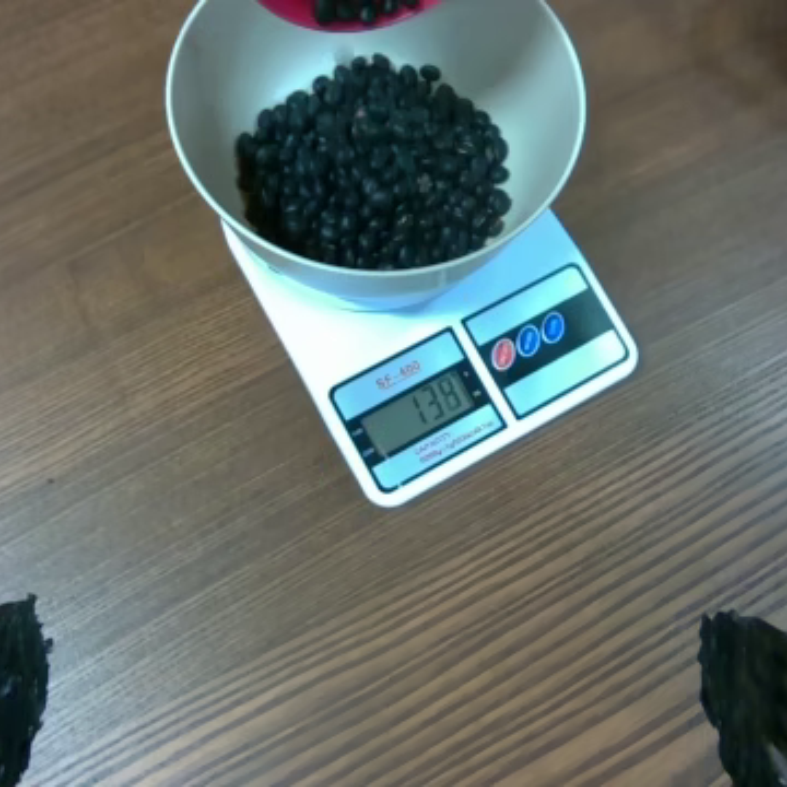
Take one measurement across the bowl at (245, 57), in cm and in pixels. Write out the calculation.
True span: about 15.7 cm
Opposite edges: (178, 155), (578, 155)
Span in pixels = 578 - 178 = 400 px
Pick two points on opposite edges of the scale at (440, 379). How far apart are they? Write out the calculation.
True span: about 15.0 cm
Opposite edges: (300, 373), (566, 230)
Span in pixels = sqrt((566 - 300)^2 + (373 - 230)^2) = 302 px
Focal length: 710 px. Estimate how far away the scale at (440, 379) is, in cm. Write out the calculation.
Distance = focal length * true span / span in pixels = 710 * 15.0 / 302 = 35.3 cm
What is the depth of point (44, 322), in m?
0.354
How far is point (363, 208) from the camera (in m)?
0.318
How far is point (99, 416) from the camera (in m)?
0.342
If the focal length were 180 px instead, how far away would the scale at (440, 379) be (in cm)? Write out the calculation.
Distance = focal length * true span / span in pixels = 180 * 15.0 / 302 = 8.9 cm
